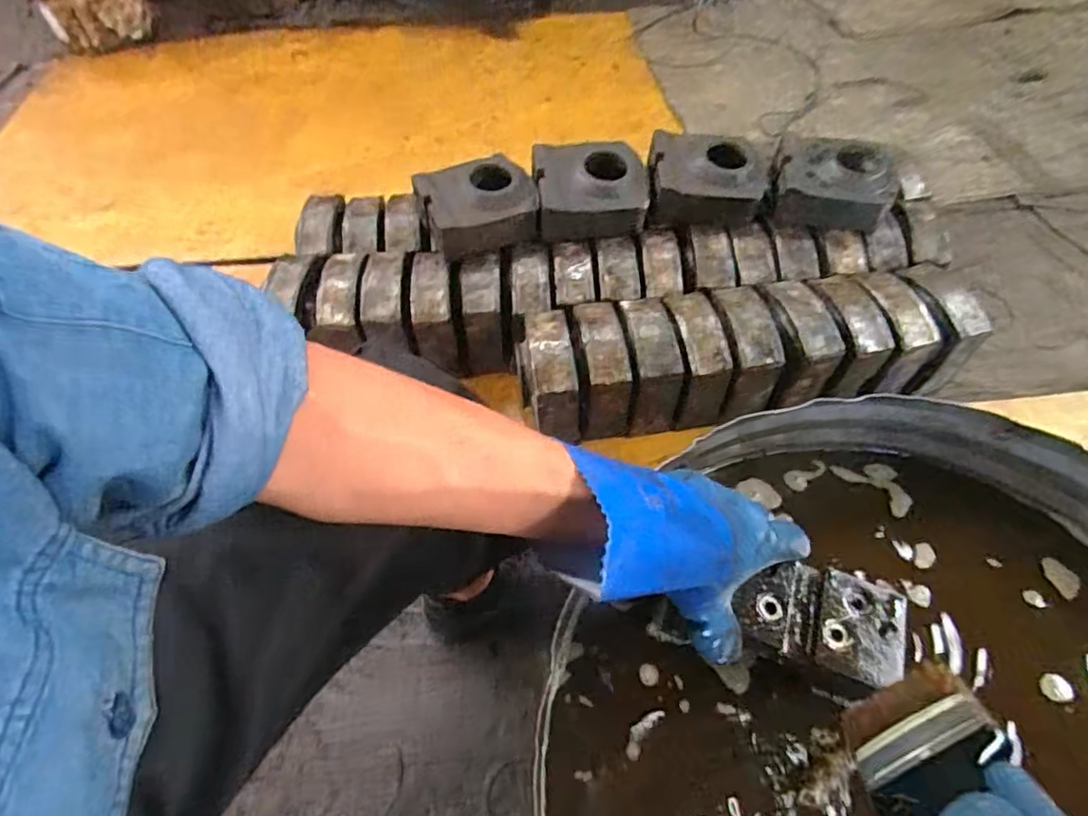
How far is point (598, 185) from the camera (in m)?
1.012
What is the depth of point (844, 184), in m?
1.002
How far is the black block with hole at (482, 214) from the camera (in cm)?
104.1
